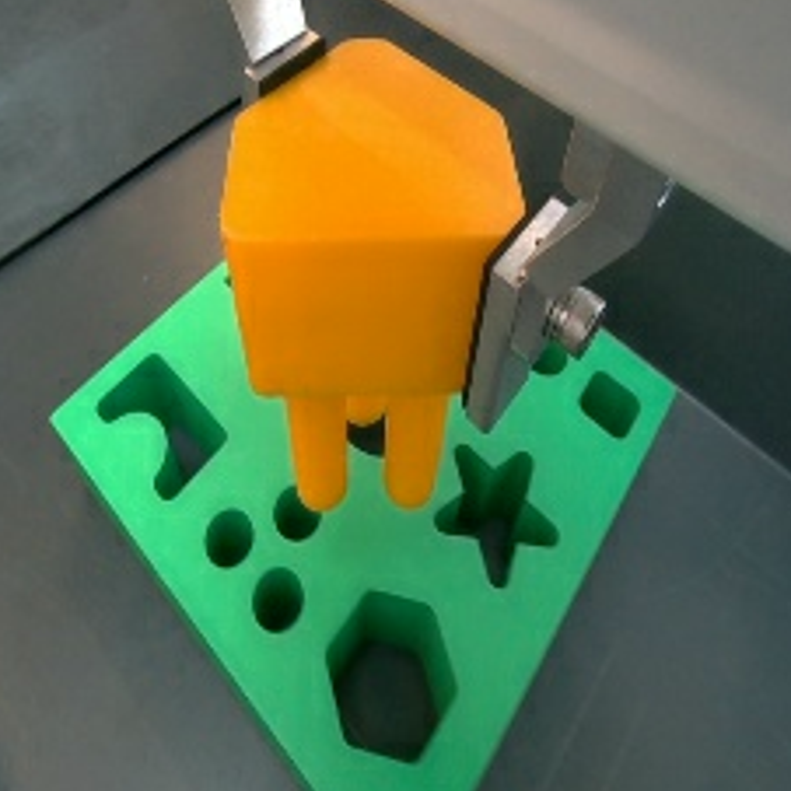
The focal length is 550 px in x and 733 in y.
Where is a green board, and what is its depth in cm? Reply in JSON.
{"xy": [453, 607], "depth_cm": 23.0}
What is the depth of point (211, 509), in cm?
24.8
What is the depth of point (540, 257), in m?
0.101
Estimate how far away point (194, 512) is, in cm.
24.7
